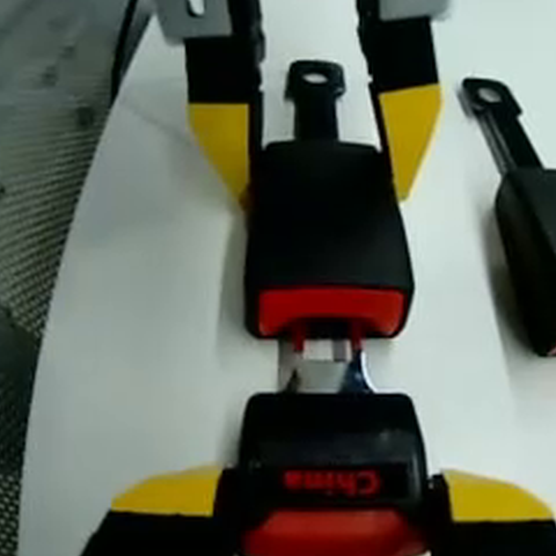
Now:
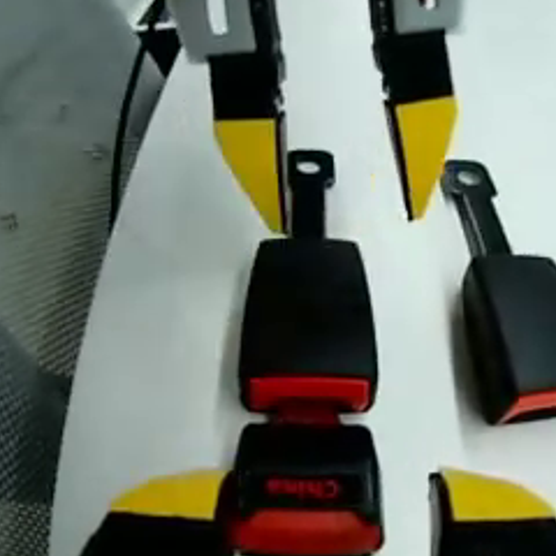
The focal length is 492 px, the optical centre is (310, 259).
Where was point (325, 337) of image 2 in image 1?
[347, 242]
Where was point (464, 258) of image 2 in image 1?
[494, 174]
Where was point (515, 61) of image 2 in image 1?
out of view
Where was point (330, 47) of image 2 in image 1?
out of view
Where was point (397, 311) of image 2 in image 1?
[423, 229]
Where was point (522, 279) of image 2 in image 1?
out of view
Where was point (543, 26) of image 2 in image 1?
out of view
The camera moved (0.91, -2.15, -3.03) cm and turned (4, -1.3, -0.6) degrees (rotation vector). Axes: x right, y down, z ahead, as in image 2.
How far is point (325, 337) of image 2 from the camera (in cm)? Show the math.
In image 1: (347, 242)
Lens distortion: small
Without the rotation = (347, 242) rotated by (-4, 1.3, 0.6) degrees = (358, 277)
Disparity in y = 277 − 337 = -60 px
Pixels from centre = 277 − 259 = 18 px
Depth = (focal length × move down − pixels from centre × move ahead) / disparity = (492 × (-2.15) − 18 × (-3.03)) / (-60) = (-1057.8 − (-54.54)) / (-60) = -1003.26 / (-60) = 16.7 cm
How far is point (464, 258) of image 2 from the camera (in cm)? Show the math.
In image 1: (494, 174)
Lens distortion: too large to triangulate
Depth by eye ≈ 23.7 cm
